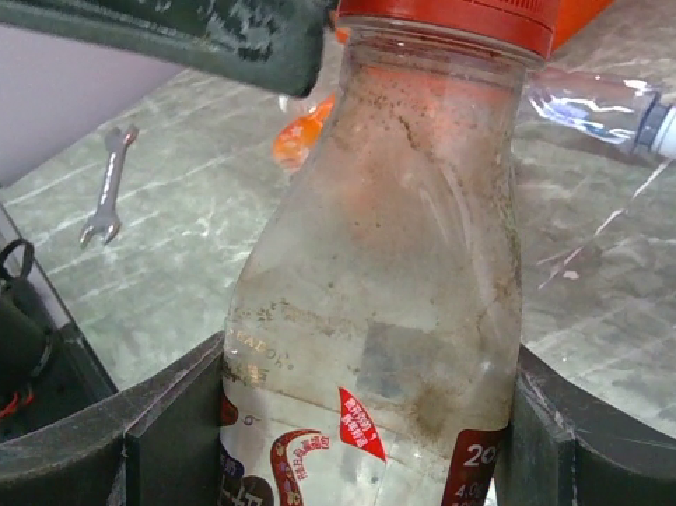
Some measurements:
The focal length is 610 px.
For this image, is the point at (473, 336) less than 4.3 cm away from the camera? No
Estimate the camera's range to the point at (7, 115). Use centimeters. 64.1 cm
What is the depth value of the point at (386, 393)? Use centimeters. 10.6 cm
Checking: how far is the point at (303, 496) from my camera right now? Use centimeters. 10.9 cm
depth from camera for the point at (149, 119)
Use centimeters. 65.6 cm
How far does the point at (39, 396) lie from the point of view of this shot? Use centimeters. 42.5 cm
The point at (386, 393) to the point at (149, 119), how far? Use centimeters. 60.9 cm
